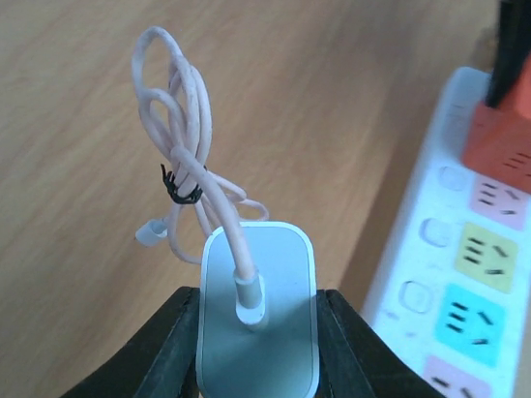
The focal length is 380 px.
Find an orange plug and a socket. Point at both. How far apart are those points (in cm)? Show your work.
Orange plug: at (517, 139), depth ≈ 21.0 cm
Socket: at (487, 255), depth ≈ 22.1 cm
Offset across the image ≈ 6.7 cm
Depth offset = 22.1 - 21.0 = 1.1 cm
Straight-line distance = √(offset across the image² + depth offset²) = √(6.7² + 1.1²) = 6.8 cm
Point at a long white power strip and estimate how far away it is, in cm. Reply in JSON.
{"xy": [447, 301], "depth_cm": 20.8}
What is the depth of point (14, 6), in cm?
33.7
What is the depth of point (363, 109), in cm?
30.2
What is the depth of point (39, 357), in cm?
21.4
